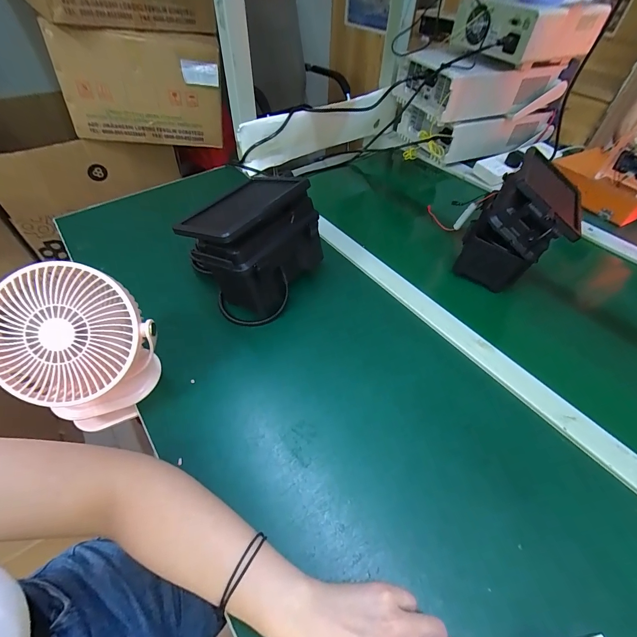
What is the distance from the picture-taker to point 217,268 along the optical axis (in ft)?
1.474

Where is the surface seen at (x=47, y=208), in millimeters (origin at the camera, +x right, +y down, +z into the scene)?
(-967, -393, 1167)

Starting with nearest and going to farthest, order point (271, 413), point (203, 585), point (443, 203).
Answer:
point (203, 585)
point (271, 413)
point (443, 203)

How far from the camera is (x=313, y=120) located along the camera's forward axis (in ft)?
2.524

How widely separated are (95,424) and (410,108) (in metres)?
0.984

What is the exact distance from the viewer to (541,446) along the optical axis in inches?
15.40

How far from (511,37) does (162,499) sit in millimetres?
976

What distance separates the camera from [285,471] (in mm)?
368

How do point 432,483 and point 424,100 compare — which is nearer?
point 432,483

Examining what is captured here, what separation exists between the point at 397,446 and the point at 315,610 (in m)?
0.184

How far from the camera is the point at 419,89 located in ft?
2.425

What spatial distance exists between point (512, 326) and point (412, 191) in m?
0.456

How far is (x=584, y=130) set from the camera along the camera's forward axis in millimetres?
1751

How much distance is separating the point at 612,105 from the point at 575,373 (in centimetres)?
179.8

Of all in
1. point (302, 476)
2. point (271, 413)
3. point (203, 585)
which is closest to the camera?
point (203, 585)

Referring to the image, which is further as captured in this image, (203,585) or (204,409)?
(204,409)

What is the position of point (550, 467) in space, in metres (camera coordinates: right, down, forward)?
(0.267, 0.172, 0.377)

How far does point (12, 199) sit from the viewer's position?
1.103 m

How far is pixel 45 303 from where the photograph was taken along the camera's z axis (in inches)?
13.47

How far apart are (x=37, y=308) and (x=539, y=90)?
1.054 metres

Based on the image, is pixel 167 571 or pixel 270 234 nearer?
pixel 167 571

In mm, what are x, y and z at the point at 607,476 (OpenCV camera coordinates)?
(321, 175, 363)

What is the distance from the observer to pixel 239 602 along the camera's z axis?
0.876 feet
